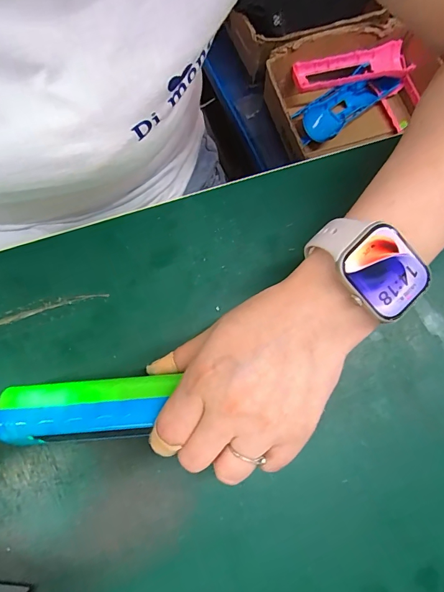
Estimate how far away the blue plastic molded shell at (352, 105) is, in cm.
54.3
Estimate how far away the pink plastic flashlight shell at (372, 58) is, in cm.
53.1
